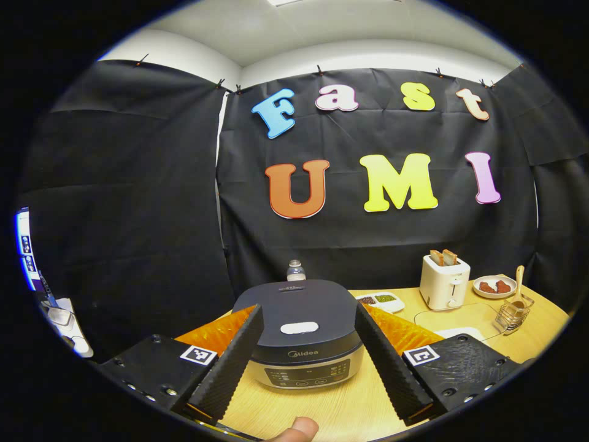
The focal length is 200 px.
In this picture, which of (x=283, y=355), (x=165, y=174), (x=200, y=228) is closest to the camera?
(x=283, y=355)

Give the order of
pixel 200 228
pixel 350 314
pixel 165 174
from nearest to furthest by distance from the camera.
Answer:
pixel 350 314, pixel 165 174, pixel 200 228

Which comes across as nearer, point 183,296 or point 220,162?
point 183,296

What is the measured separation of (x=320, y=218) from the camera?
2.715 feet

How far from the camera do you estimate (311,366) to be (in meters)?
0.18

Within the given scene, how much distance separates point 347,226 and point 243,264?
1.816 feet

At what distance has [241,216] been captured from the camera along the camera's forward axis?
3.056 ft

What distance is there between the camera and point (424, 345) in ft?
0.21

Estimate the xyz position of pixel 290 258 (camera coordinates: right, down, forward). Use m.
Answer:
(-0.020, 0.192, 0.866)

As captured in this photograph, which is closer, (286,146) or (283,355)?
(283,355)

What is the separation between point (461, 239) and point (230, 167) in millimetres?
1164

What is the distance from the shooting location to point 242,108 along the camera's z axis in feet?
3.11

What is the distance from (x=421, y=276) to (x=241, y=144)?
41.85 inches

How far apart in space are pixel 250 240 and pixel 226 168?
440 millimetres

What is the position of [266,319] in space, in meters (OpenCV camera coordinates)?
(-0.044, 0.157, 0.244)

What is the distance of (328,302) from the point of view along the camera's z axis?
0.918 ft

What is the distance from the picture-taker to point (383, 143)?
29.21 inches

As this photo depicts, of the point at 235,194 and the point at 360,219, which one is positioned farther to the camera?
the point at 235,194

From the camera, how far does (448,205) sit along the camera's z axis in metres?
0.64

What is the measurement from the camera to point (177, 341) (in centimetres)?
6.9

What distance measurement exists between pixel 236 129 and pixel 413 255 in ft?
3.73

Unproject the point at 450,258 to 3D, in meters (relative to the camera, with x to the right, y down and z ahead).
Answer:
(0.452, 0.123, 0.430)

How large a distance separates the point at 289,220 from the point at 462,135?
962 mm
